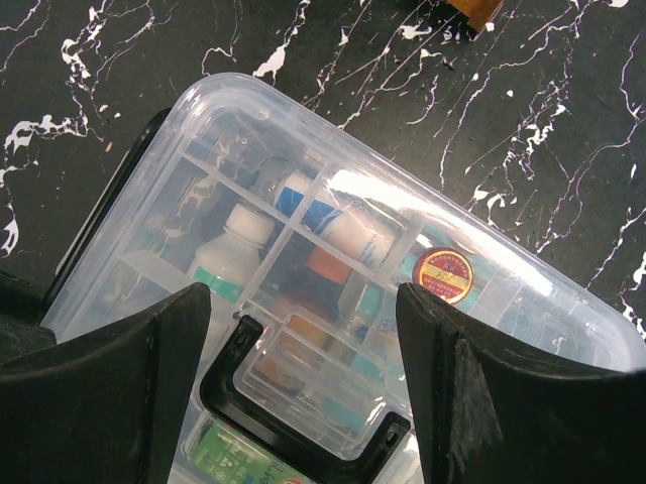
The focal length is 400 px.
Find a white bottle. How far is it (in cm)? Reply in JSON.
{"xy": [227, 261], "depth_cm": 15.9}
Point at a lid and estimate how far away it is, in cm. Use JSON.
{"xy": [245, 222], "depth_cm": 15.8}
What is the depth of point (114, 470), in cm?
7.9
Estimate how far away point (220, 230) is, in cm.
15.9
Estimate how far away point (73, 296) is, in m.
0.159
